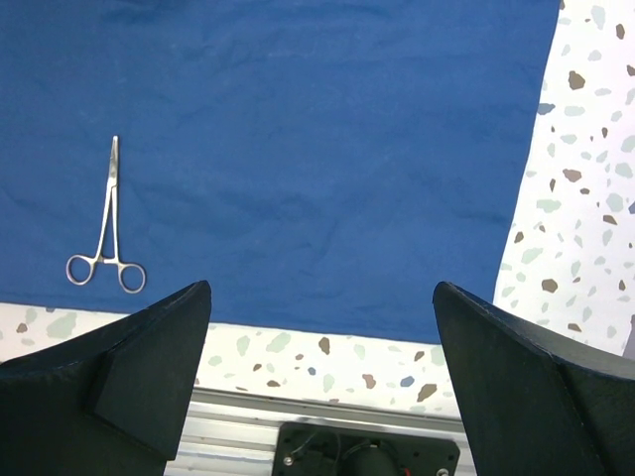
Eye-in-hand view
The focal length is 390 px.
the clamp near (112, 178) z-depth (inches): 13.5
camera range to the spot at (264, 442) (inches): 16.3
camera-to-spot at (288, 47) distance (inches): 13.2
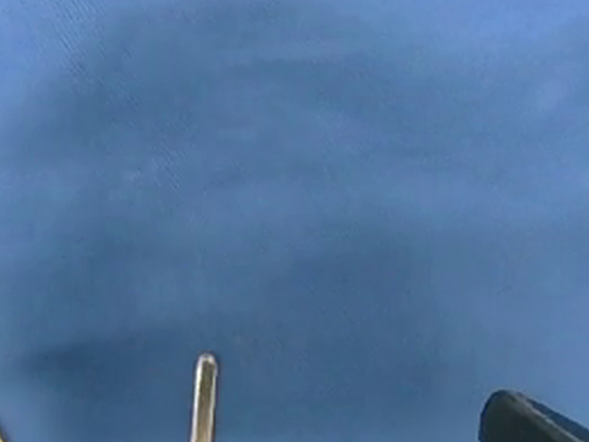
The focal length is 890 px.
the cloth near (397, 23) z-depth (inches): 5.9
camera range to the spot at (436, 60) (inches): 6.0
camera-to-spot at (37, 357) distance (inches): 6.3
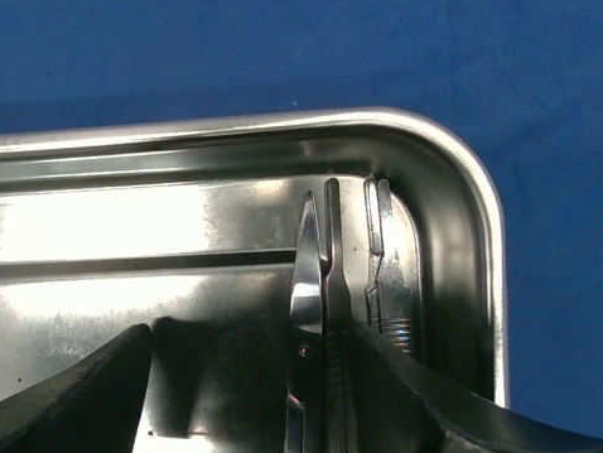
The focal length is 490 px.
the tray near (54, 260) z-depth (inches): 6.0
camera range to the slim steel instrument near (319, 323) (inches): 5.2
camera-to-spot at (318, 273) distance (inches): 5.3
